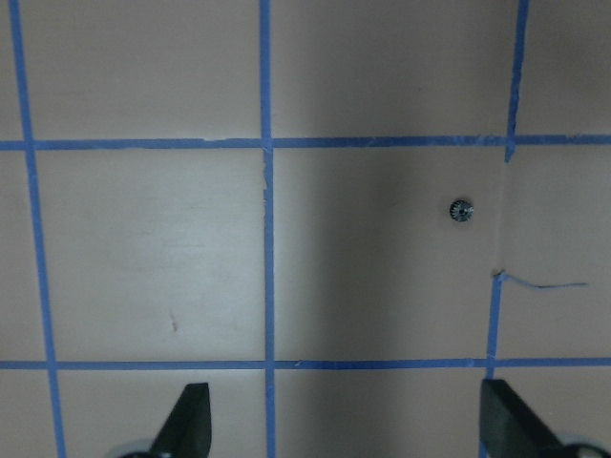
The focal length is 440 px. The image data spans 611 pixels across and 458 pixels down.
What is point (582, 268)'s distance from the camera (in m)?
0.437

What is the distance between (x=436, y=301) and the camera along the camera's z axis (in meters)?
0.445

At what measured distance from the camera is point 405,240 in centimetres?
43.3

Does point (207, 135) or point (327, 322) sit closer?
point (207, 135)

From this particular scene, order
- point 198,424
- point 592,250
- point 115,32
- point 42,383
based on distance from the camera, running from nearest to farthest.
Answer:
point 198,424 → point 115,32 → point 592,250 → point 42,383

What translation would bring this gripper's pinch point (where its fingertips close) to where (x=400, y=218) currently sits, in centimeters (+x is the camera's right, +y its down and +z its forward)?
(7.6, -6.8, 26.8)

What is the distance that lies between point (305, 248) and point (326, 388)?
6.05 inches

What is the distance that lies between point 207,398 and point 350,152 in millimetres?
311

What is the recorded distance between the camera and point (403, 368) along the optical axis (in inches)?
18.10

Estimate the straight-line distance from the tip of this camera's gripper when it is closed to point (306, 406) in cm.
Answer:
33.6

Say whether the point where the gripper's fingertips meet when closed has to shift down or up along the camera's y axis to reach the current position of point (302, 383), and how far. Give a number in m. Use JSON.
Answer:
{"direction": "down", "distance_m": 0.104}

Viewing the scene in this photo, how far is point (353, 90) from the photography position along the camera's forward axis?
15.96 inches

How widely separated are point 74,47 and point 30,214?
0.166 m

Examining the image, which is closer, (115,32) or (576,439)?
(115,32)

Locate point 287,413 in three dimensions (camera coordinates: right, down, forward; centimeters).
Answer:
(-2.3, 19.8, 47.1)

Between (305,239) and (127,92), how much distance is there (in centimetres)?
21.6

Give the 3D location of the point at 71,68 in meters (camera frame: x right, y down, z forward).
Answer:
(-0.219, -0.147, 0.404)

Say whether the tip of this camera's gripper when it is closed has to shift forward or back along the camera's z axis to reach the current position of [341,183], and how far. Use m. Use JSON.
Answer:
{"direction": "forward", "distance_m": 0.262}

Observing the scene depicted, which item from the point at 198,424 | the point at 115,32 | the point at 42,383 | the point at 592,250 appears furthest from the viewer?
the point at 42,383

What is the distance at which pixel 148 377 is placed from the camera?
464 millimetres

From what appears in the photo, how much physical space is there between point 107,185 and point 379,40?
0.948 feet

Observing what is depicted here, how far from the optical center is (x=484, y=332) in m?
0.451

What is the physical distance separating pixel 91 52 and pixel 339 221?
277mm

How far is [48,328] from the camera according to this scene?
1.492 ft

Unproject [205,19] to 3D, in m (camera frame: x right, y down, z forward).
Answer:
(-0.093, -0.187, 0.395)

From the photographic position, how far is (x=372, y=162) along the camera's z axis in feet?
1.372

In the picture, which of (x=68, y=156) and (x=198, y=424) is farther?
(x=68, y=156)
